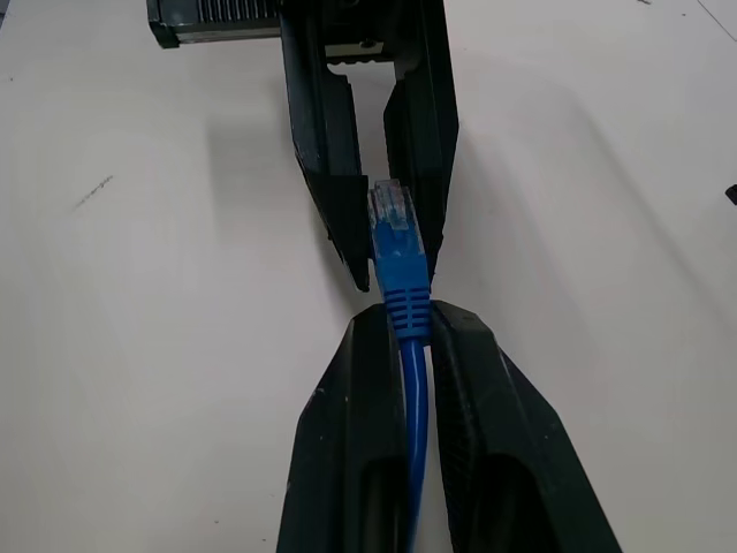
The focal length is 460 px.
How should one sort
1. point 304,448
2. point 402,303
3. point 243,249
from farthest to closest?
point 243,249 → point 402,303 → point 304,448

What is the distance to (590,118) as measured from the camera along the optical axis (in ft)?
0.71

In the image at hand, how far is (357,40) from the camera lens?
0.414 feet

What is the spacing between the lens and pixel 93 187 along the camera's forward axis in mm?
163

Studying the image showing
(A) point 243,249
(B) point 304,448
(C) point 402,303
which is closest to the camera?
(B) point 304,448

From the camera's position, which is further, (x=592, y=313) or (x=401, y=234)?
(x=592, y=313)

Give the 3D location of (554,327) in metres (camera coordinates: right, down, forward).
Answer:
(0.066, 0.018, 0.156)

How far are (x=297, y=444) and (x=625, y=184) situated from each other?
0.19 metres

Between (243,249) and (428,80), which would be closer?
(428,80)

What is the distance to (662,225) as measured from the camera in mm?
191

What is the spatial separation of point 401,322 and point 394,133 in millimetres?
59

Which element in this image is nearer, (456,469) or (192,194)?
(456,469)

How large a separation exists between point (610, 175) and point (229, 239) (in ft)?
0.54

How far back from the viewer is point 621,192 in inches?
7.72

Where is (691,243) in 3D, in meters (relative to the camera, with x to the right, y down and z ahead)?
(0.138, -0.014, 0.188)

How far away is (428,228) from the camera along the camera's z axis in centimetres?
11.5

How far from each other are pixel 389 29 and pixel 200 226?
0.292 feet

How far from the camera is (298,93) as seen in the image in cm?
10.9

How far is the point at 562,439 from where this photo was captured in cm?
6.4

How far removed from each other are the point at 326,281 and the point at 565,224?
100mm

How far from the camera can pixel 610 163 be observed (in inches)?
8.03

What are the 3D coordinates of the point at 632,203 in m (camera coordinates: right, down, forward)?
(0.116, -0.031, 0.194)

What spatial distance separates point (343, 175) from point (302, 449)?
0.07 metres
